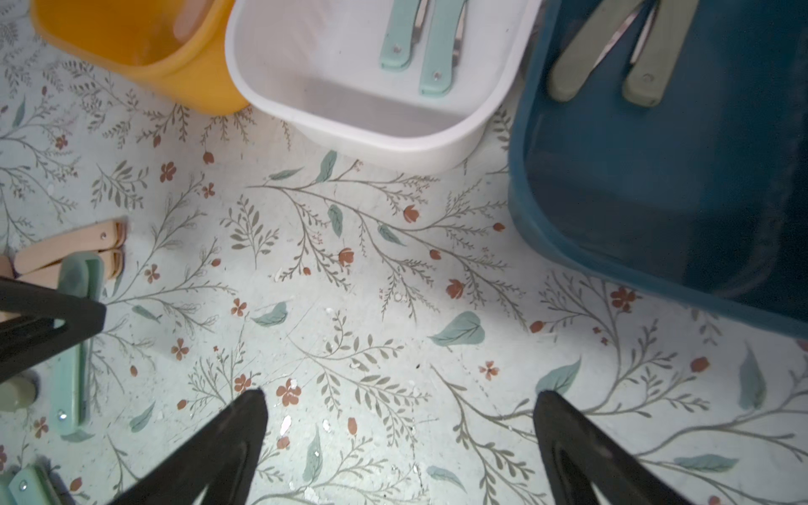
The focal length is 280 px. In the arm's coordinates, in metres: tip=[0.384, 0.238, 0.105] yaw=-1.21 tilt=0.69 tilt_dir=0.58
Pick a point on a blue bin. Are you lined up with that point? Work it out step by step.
Blue bin: pixel (518, 197)
Going straight down, the gripper lands at: (426, 363)
Error right in the picture ≈ 0.046 m
Error up in the picture ≈ 0.074 m
Picture right, in the arm's axes = (cos(yaw), sin(yaw)) = (cos(-1.21), sin(-1.21)) = (0.353, -0.936)
Picture up, in the arm's axes = (-sin(yaw), cos(yaw)) = (0.936, 0.353)
Move = error right × picture right + error up × picture up = 0.046 × (0.353, -0.936) + 0.074 × (0.936, 0.353) = (0.086, -0.017) m
Goal = tip + move = (0.384, 0.238) + (0.086, -0.017) = (0.470, 0.221) m
Length of the move = √(0.086² + (-0.017)²) = 0.088 m
Lined up (within 0.02 m)? 0.088 ≥ 0.02, so no
